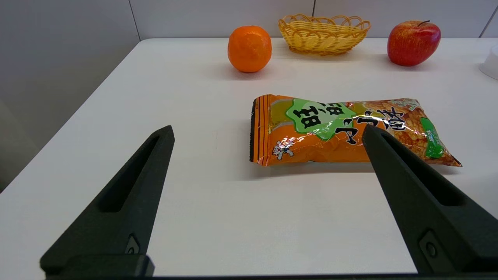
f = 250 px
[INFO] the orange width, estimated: 7 cm
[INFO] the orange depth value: 40 cm
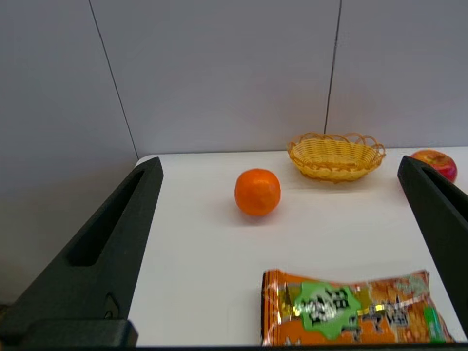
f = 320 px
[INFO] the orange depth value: 49 cm
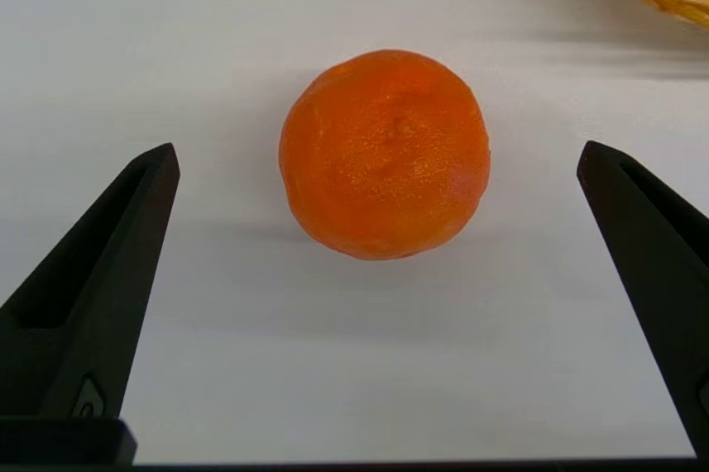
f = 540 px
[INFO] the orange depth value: 16 cm
